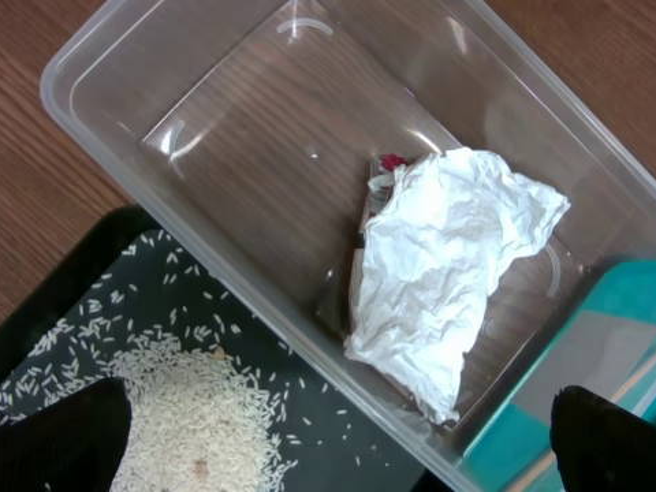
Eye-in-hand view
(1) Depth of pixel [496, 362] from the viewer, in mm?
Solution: 312 mm from the camera.
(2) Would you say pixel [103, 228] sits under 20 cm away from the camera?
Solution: no
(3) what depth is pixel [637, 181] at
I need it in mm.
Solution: Roughly 228 mm.
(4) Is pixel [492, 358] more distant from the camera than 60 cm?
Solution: no
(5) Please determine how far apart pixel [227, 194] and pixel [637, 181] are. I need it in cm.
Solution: Best guess: 24.2 cm.
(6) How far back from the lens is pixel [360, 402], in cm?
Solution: That's 20.5 cm.
